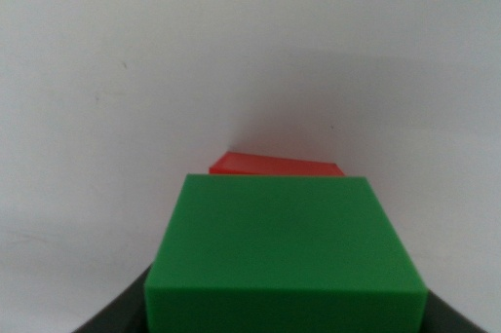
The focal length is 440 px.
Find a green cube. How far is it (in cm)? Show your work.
Location: (286, 258)
Edge pixels: (154, 262), (411, 262)
Size in the image = 411 - 154 = 257 px
Physical size ~ 5.0 cm
Distance = focal length * physical size / size in the image = 440 * 5.0 / 257 = 8.6 cm
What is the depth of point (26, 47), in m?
0.19
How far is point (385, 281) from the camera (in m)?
0.08
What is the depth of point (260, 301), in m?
0.08
